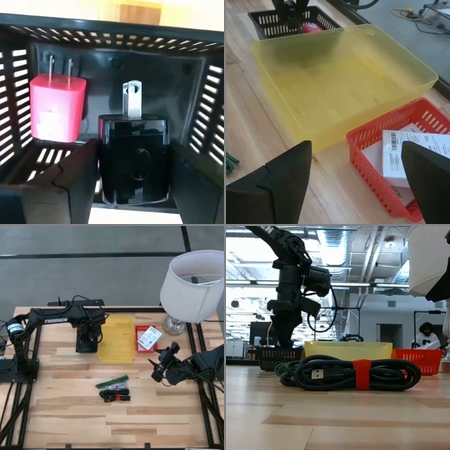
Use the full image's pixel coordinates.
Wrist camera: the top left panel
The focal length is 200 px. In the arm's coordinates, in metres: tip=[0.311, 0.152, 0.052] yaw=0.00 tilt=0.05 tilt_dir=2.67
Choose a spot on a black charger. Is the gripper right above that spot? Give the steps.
Black charger: pixel (132, 158)
Going straight down, the gripper lands at: (132, 148)
Gap right in the image: about -0.001 m
Gap up in the image: about 0.007 m, after correcting for the viewing angle (in raw pixels, the point is below the landing spot)
Image right, in the arm's axes = (cos(yaw), sin(yaw)) = (cos(0.00), sin(0.00)) = (1.000, 0.000)
Image up, in the arm's axes = (-sin(yaw), cos(yaw)) = (0.000, 1.000)
Move = gap right * image right + gap up * image up = -0.001 * (1.000, 0.000) + 0.007 * (0.000, 1.000) = (-0.001, 0.007) m
Goal = tip + move = (0.311, 0.152) + (-0.001, 0.007) = (0.310, 0.159) m
Distance to move = sqrt((-0.001)^2 + 0.007^2) = 0.007 m
Lined up (within 0.02 m)? 0.007 < 0.02, so yes
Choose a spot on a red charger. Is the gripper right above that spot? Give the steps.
Red charger: pixel (56, 107)
Going straight down, the gripper lands at: (132, 148)
Gap right in the image: about -0.047 m
Gap up in the image: about 0.016 m
Image right, in the arm's axes = (cos(yaw), sin(yaw)) = (cos(0.00), sin(0.00)) = (1.000, 0.000)
Image up, in the arm's axes = (-sin(yaw), cos(yaw)) = (0.000, 1.000)
Move = gap right * image right + gap up * image up = -0.047 * (1.000, 0.000) + 0.016 * (0.000, 1.000) = (-0.047, 0.016) m
Goal = tip + move = (0.311, 0.152) + (-0.047, 0.016) = (0.264, 0.168) m
Distance to move = sqrt((-0.047)^2 + 0.016^2) = 0.050 m
Lined up (within 0.02 m)? 0.050 >= 0.02, so no
